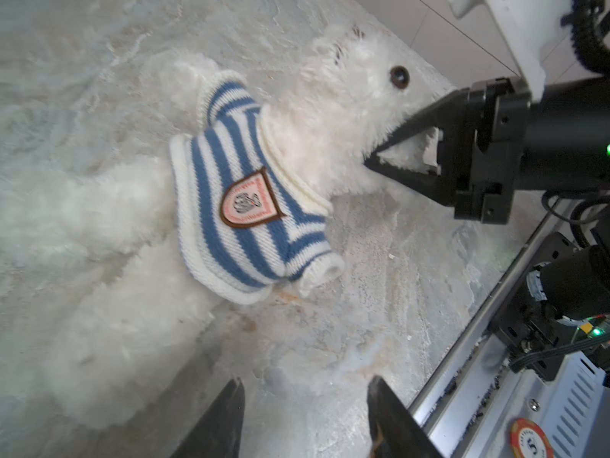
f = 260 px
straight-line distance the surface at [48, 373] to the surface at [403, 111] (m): 0.307
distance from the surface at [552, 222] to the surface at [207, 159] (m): 0.473
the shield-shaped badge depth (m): 0.160
